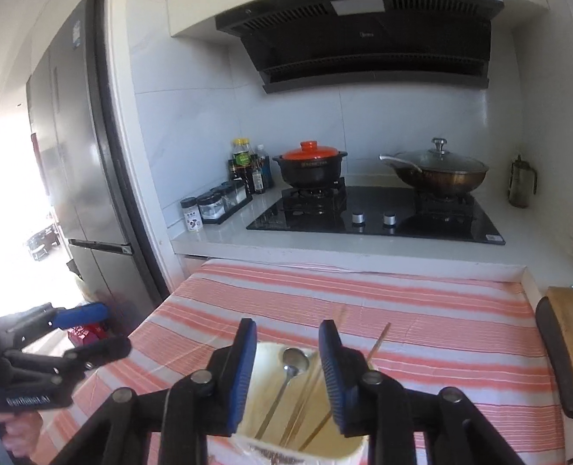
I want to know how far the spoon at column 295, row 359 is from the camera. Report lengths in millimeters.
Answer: About 296 mm.
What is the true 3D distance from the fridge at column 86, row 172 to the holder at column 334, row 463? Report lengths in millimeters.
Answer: About 1132 mm.
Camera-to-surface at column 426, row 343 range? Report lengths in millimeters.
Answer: Approximately 394 mm.
